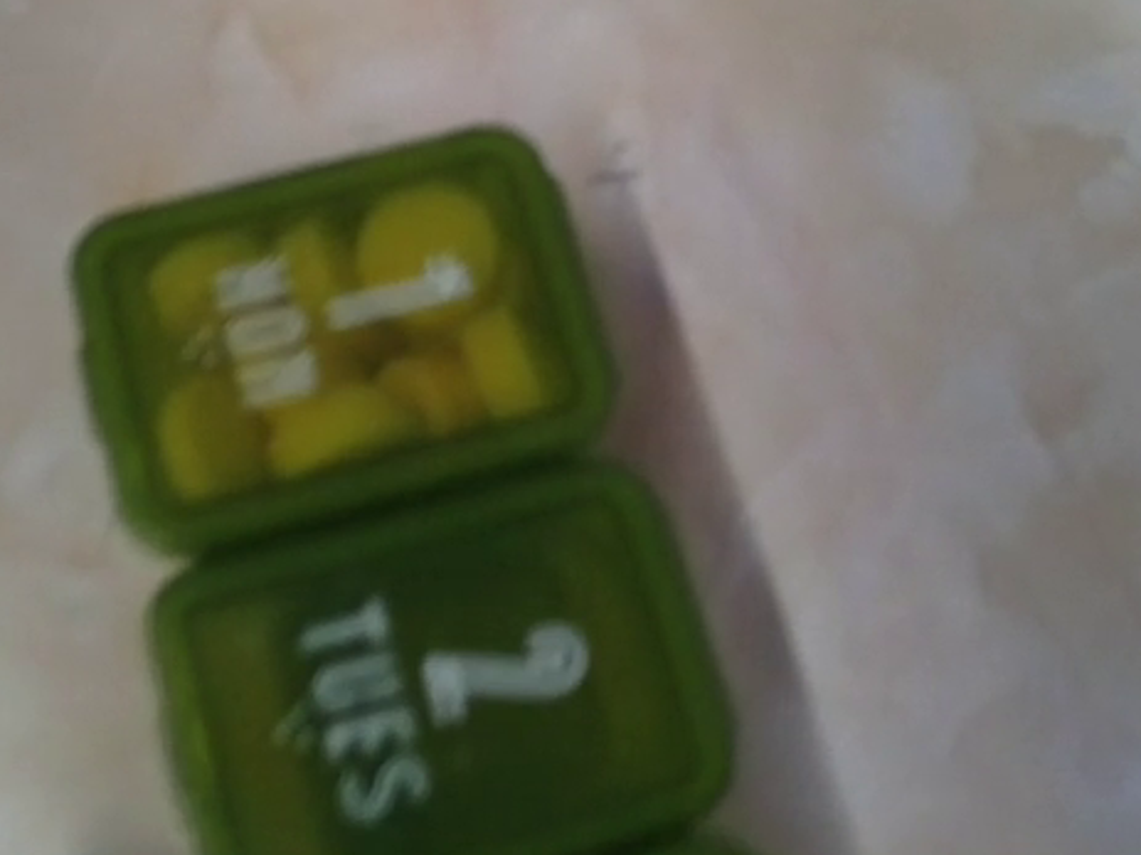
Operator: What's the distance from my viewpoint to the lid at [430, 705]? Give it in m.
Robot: 0.089 m
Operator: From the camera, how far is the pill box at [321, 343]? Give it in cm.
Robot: 9.8 cm
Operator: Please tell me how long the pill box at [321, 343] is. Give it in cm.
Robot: 4.1 cm
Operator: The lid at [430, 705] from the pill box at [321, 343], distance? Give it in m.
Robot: 0.029 m
